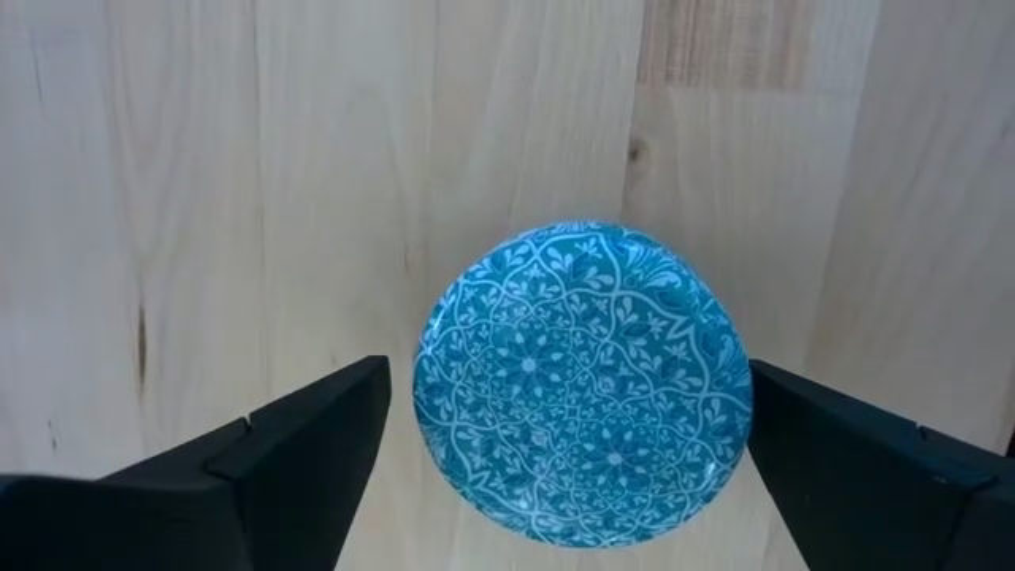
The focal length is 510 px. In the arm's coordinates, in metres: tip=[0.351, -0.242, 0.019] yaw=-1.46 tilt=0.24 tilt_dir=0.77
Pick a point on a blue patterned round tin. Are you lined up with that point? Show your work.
Blue patterned round tin: at (582, 386)
Spot straight below the gripper: (559, 379)
Offset right in the image ≈ 0.005 m
Offset up in the image ≈ 0.003 m
Image right, in the arm's axes = (cos(yaw), sin(yaw)) = (cos(-1.46), sin(-1.46)) = (0.111, -0.994)
Image up, in the arm's axes = (-sin(yaw), cos(yaw)) = (0.994, 0.111)
Move = offset right × image right + offset up × image up = 0.005 × (0.111, -0.994) + 0.003 × (0.994, 0.111) = (0.004, -0.005) m
New position = tip + move = (0.351, -0.242) + (0.004, -0.005) = (0.355, -0.247) m
Length of the move = √(0.004² + (-0.005)²) = 0.006 m
Lined up (within 0.02 m)? 0.006 < 0.02, so yes
